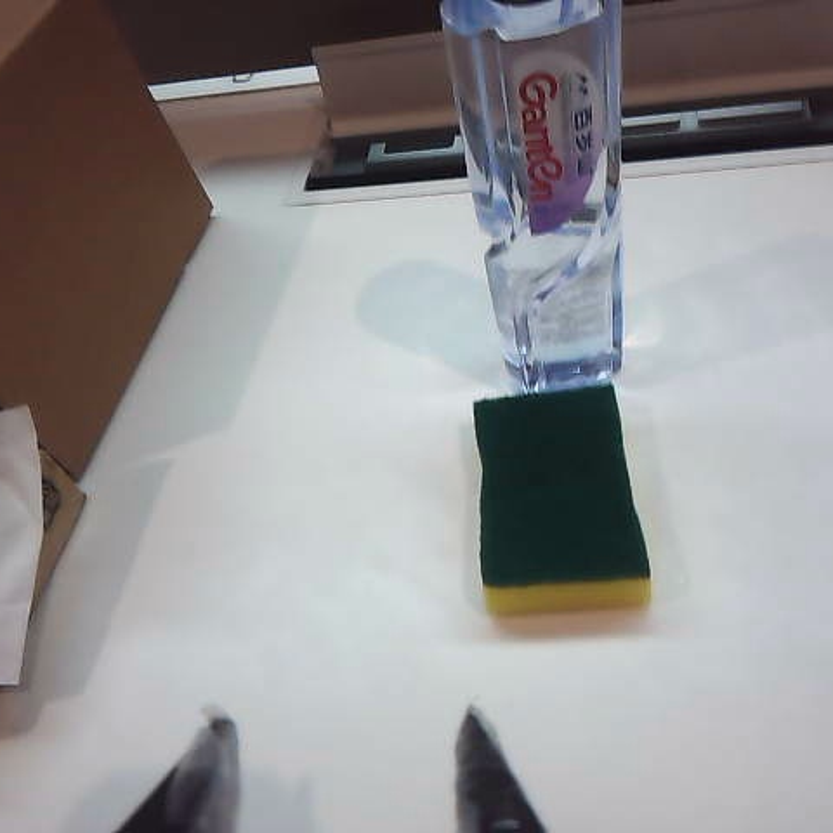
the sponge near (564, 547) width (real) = 7 cm
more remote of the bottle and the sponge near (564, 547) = The sponge
